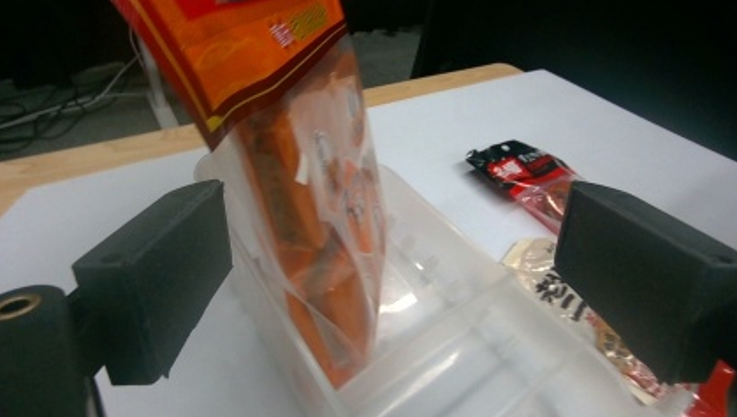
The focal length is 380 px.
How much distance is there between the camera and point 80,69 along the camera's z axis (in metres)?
1.67

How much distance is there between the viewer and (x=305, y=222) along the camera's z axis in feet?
0.46

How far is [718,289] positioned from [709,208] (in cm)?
47.0

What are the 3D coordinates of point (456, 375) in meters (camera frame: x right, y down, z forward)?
(0.055, 0.104, 0.236)

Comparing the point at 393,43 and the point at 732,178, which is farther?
the point at 393,43

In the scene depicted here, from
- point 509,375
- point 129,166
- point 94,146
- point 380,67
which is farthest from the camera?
point 380,67

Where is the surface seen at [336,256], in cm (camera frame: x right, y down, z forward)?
(-1.3, 2.0, 15.7)

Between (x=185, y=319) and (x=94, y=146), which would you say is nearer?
(x=185, y=319)

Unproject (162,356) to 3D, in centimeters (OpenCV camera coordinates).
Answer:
(-3.6, 2.6, 6.7)

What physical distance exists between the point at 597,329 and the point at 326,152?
0.23 metres

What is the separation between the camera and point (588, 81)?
1.08 m

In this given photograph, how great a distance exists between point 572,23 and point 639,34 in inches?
8.19

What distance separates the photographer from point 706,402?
0.760 feet

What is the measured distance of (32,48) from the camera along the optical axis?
152.9 cm

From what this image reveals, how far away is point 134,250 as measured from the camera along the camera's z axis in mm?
62

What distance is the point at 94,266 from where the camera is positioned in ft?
0.19

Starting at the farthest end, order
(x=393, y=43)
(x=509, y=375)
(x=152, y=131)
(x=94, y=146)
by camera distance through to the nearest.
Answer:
1. (x=393, y=43)
2. (x=152, y=131)
3. (x=94, y=146)
4. (x=509, y=375)

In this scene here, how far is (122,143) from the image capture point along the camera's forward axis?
0.39 m

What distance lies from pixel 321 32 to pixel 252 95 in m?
0.06

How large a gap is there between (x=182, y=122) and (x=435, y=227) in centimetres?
149.8

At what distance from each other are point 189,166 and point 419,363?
0.866 ft

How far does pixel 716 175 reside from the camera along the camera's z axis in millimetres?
465

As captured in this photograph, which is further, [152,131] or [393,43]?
[393,43]
